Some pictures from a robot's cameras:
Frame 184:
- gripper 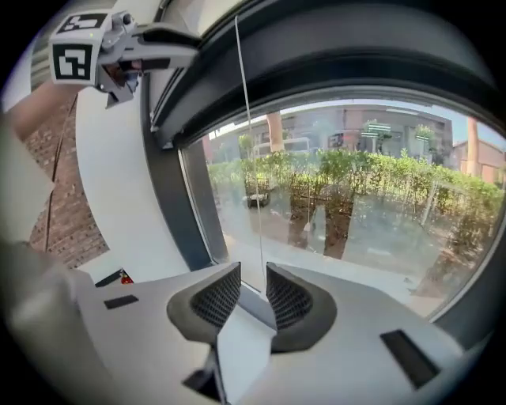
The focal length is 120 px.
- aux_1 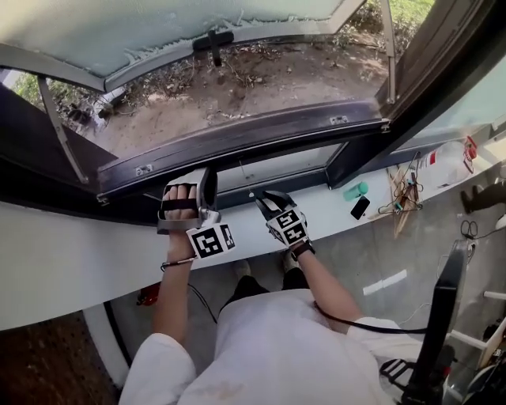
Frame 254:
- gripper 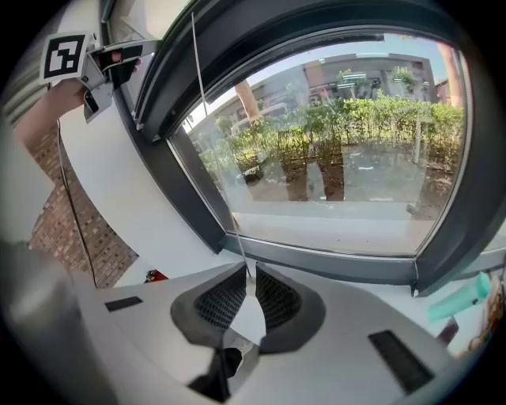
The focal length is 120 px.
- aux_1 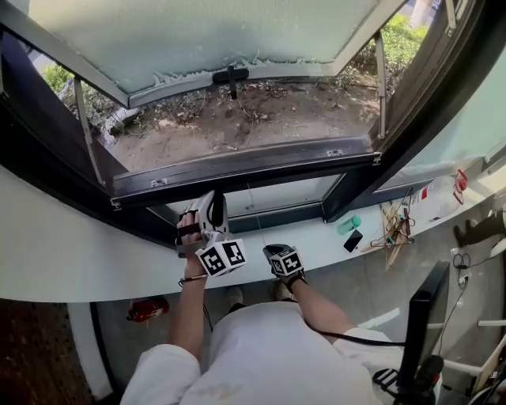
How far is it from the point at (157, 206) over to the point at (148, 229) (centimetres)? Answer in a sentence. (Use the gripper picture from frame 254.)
They're about 9.8 cm apart.

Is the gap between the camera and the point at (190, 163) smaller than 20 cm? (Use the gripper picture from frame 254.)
Nope.

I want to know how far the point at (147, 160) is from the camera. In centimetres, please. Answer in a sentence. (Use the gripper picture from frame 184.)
Its depth is about 32.0 cm.

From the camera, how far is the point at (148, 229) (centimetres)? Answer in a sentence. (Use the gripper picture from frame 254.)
It's about 37.5 cm away.

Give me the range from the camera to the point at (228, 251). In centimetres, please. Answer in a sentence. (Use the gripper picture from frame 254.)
The point at (228, 251) sits about 60.1 cm away.

